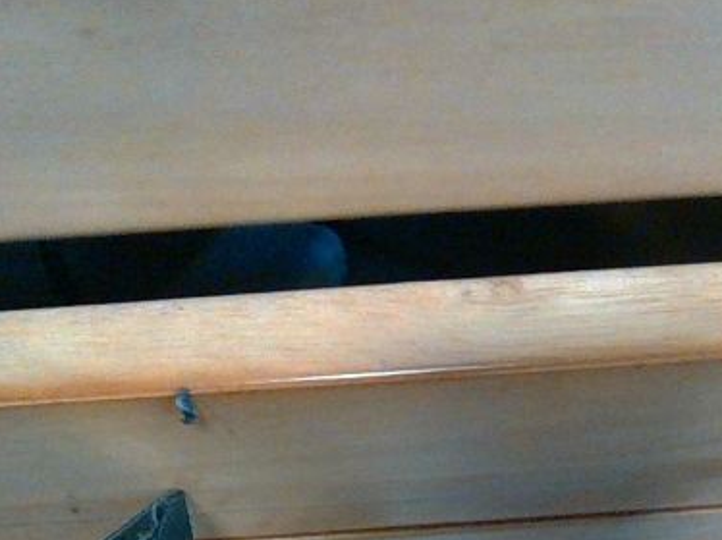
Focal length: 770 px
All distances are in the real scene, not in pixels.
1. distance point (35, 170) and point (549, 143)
Approximately 5.4 cm.
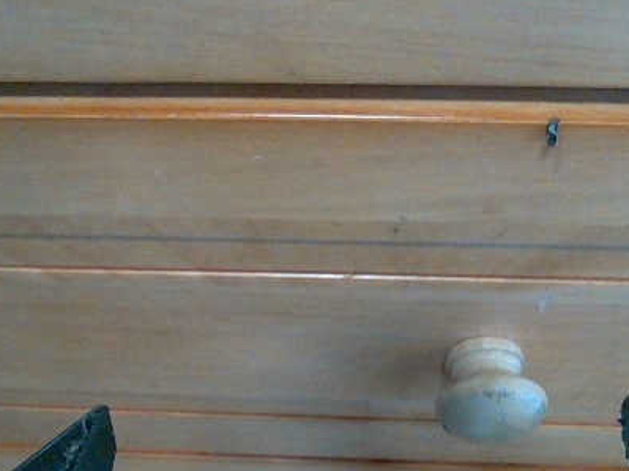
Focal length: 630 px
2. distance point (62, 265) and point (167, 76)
Approximately 5.0 cm.
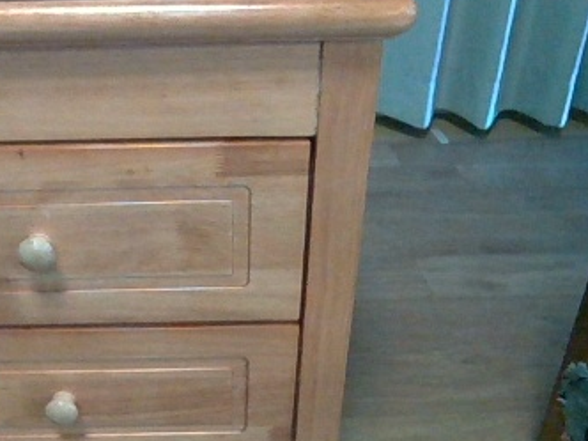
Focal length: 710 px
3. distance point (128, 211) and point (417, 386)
Approximately 50.6 cm.
